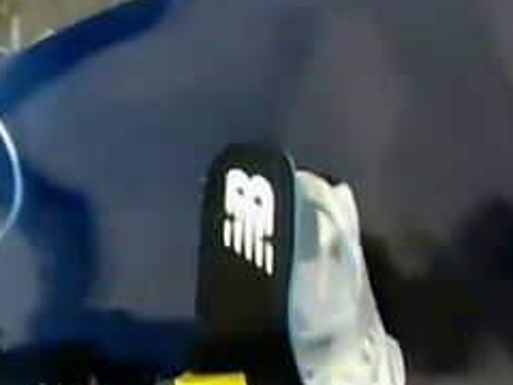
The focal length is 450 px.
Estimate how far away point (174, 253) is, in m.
0.54
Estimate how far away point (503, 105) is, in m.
0.37
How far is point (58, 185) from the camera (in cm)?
62.2
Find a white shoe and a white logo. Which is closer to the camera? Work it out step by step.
White shoe: pixel (349, 358), depth ≈ 34.1 cm
White logo: pixel (249, 202), depth ≈ 26.0 cm
Comparison: 26.0 < 34.1
Closer to the camera: white logo
